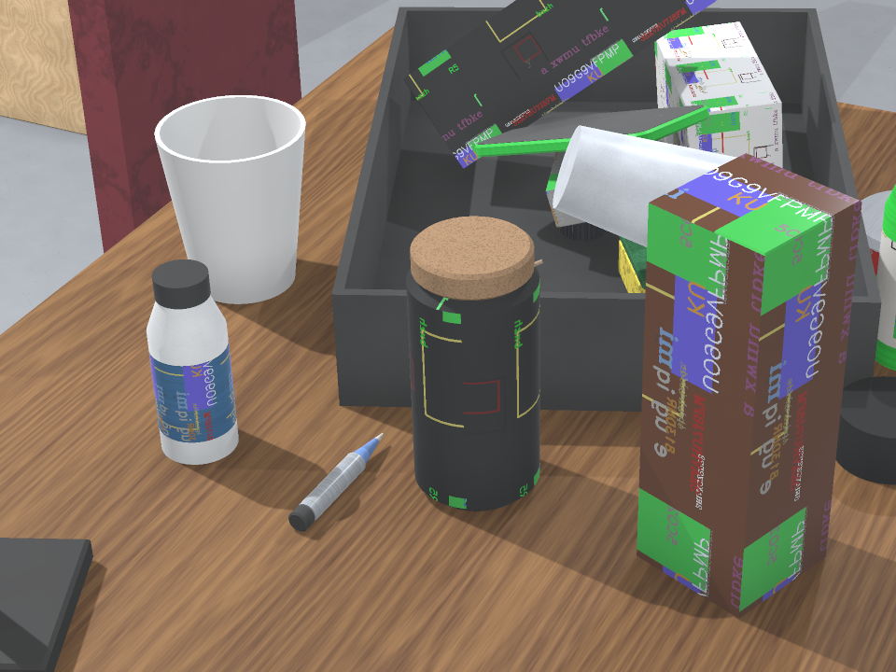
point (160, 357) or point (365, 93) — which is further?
point (365, 93)

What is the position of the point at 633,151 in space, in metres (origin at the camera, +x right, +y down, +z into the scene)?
(0.106, -0.106, 1.104)

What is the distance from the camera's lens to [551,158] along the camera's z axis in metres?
1.35

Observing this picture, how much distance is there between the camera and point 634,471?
3.426 feet

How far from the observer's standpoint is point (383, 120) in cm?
124.9

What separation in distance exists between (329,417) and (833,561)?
0.30 m

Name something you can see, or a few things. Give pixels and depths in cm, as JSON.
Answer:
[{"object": "phone", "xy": [614, 122], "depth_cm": 119.9}, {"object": "box", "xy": [721, 87], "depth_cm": 125.6}]

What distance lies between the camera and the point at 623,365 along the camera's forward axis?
3.528 feet

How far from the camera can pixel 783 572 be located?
3.128 ft

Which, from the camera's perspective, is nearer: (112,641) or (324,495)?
(112,641)

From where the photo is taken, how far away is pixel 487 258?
951 mm

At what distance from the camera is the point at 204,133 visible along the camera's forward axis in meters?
1.21

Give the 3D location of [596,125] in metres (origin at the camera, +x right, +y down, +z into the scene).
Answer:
(0.093, -0.132, 1.204)

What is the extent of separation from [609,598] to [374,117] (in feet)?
1.38

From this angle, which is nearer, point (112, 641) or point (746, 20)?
point (112, 641)

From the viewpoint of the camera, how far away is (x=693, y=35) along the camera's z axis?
4.363 feet

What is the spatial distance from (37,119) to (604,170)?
2299 millimetres

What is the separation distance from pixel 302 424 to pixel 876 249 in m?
0.37
